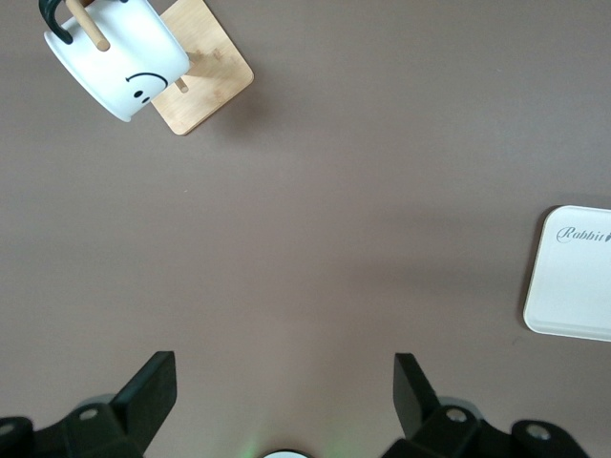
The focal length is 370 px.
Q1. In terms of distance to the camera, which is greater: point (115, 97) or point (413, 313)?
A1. Point (413, 313)

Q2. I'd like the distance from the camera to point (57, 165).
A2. Approximately 63.1 cm

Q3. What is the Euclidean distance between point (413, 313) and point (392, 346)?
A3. Approximately 7.2 cm

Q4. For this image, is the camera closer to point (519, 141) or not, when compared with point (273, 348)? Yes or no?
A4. Yes

